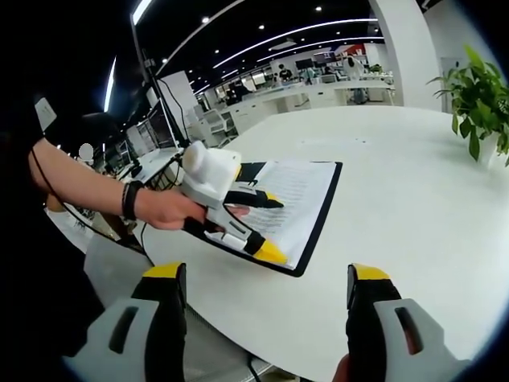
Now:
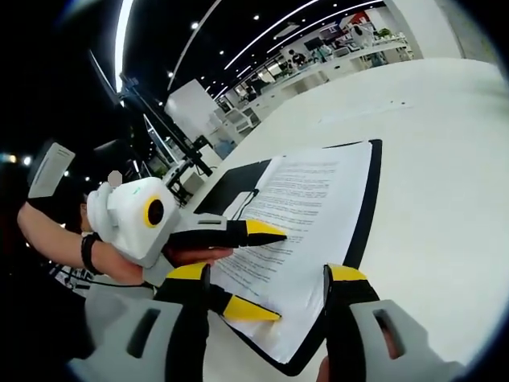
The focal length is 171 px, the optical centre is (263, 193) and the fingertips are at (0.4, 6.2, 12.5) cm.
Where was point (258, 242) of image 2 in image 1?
[270, 205]
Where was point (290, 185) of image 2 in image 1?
[281, 180]
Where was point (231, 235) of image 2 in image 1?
[257, 198]
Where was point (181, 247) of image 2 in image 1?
[229, 201]
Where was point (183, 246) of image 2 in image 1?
[230, 201]
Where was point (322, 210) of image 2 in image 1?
[302, 197]
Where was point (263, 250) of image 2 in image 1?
[267, 212]
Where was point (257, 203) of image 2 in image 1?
[257, 188]
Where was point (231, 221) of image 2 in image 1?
[257, 190]
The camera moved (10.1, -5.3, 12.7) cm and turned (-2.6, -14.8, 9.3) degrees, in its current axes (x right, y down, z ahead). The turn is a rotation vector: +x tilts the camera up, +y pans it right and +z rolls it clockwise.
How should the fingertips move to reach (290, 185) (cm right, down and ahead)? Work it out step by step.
In image 1: (281, 180)
Lens distortion: small
Without the rotation = (281, 180) rotated by (2.6, 14.8, -9.3) degrees = (325, 164)
Disparity in x = 325 − 290 = 35 px
Pixels from centre = 325 − 263 = 62 px
Depth = (focal length × move right − pixels from centre × move ahead) / disparity = (171 × 10.1 − 62 × 12.7) / 35 = (1727.1 − 787.4) / 35 = 939.7 / 35 = 26.8 cm
Right of the camera = (x − centre x) × depth / focal length = (290 − 263) × 26.8 / 171 = 4.2 cm
Down from the camera = (y − centre y) × depth / focal length = (185 − 193) × 26.8 / 171 = -1.3 cm
From the fingertips = (right, down, depth) − fingertips = (4.2, -1.3, 26.8) − (0.4, 6.2, 12.5) = (3.8, -7.5, 14.3) cm
Between the fingers? no
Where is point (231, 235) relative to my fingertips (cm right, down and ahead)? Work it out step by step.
In image 1: (257, 198)
Lens distortion: small
Without the rotation = (257, 198) rotated by (2.6, 14.8, -9.3) degrees = (302, 188)
Disparity in x = 302 − 231 = 71 px
Pixels from centre = 302 − 263 = 39 px
Depth = (focal length × move right − pixels from centre × move ahead) / disparity = (171 × 10.1 − 39 × 12.7) / 71 = (1727.1 − 495.3) / 71 = 1231.8 / 71 = 17.3 cm
Right of the camera ≈ -3.5 cm
Down from the camera ≈ 4.3 cm
From the fingertips = (right, down, depth) − fingertips = (-3.5, 4.3, 17.3) − (0.4, 6.2, 12.5) = (-3.9, -1.9, 4.8) cm
Between the fingers? no
